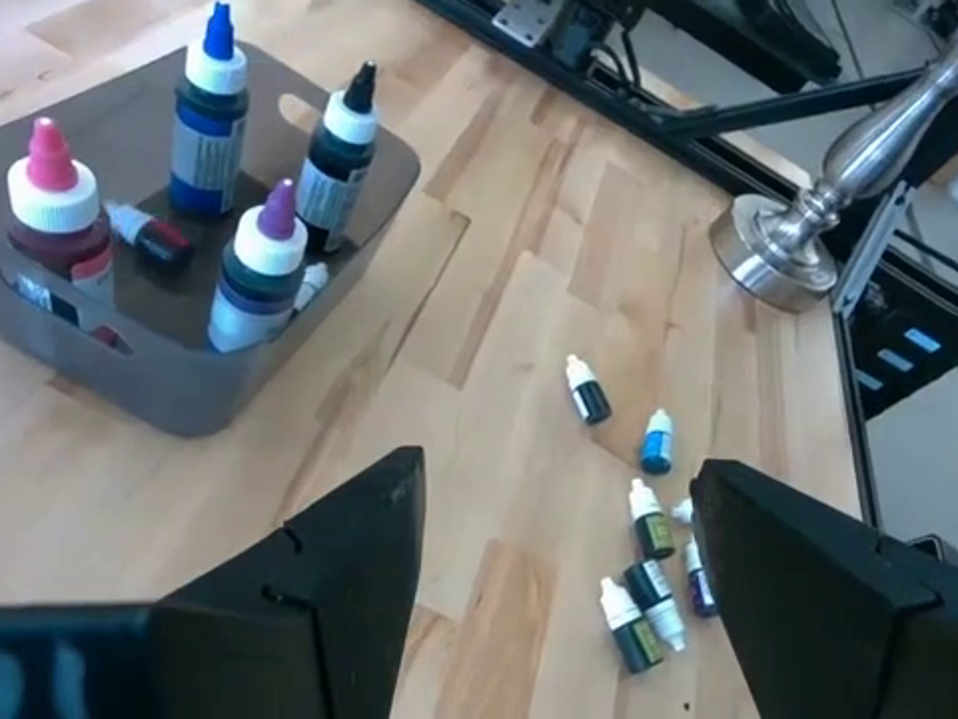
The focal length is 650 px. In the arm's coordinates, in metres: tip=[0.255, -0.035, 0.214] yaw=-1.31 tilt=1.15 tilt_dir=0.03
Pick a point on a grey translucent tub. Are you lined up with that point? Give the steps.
Grey translucent tub: at (162, 370)
Going straight down, the gripper lands: below the image
Gap right in the image ≈ -0.087 m
Gap up in the image ≈ 0.113 m
Image right, in the arm's axes = (cos(yaw), sin(yaw)) = (cos(-1.31), sin(-1.31)) = (0.258, -0.966)
Image up, in the arm's axes = (-sin(yaw), cos(yaw)) = (0.966, 0.258)
Move = gap right × image right + gap up × image up = -0.087 × (0.258, -0.966) + 0.113 × (0.966, 0.258) = (0.087, 0.113) m
Goal = tip + move = (0.255, -0.035) + (0.087, 0.113) = (0.342, 0.078) m
Length of the move = √(0.087² + 0.113²) = 0.143 m
Lined up (within 0.02 m)? 0.143 ≥ 0.02, so no
